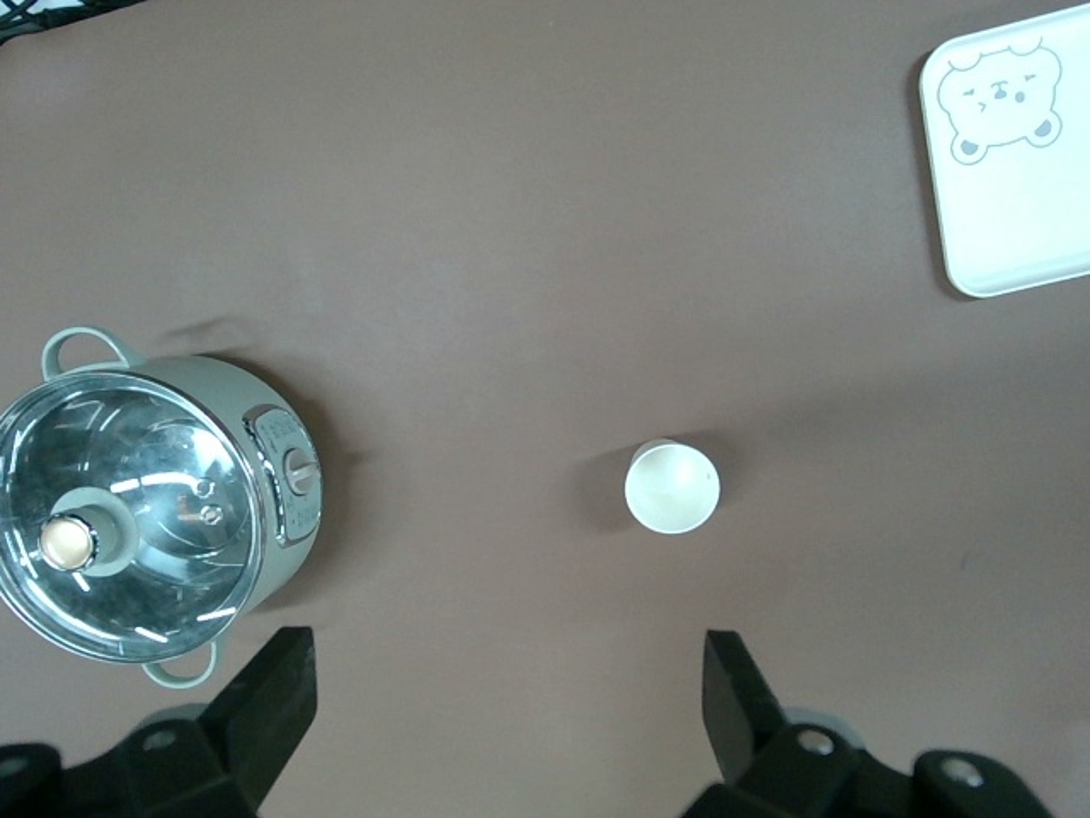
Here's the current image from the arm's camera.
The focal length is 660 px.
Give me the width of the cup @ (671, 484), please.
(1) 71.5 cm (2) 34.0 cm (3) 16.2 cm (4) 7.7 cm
4
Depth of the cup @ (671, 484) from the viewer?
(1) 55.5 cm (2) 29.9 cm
1
